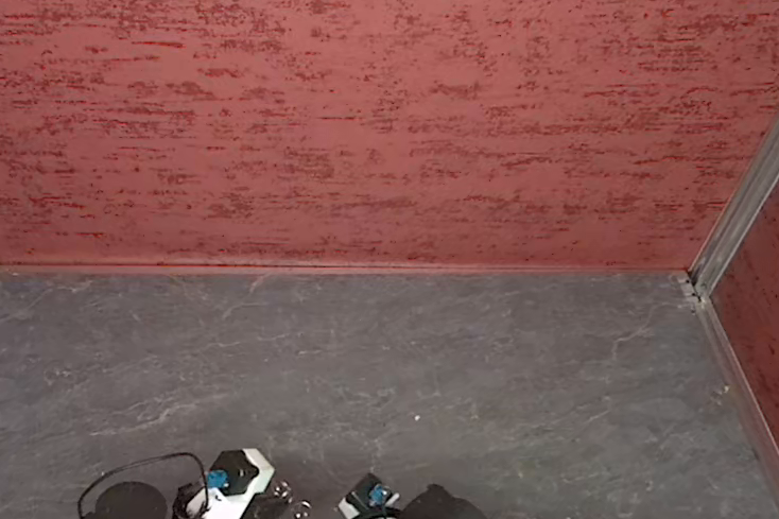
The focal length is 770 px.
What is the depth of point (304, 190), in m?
1.145
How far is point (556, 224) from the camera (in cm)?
120.0
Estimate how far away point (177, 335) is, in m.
1.157
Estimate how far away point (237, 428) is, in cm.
105.3
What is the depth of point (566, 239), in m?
1.220
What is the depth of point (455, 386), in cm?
110.6
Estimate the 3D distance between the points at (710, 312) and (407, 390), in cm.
56.1
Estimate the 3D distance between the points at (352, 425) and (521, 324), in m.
0.328
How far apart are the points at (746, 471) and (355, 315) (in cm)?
57.3
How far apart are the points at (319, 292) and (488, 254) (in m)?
0.283
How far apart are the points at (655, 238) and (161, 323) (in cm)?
79.2
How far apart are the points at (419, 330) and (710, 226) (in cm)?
49.7
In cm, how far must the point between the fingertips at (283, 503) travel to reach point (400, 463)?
28.3
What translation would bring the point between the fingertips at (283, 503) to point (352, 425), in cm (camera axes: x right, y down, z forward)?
8.7, -5.2, 27.2
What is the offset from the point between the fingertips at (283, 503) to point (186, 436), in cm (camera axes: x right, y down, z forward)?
-13.9, -3.8, 25.5
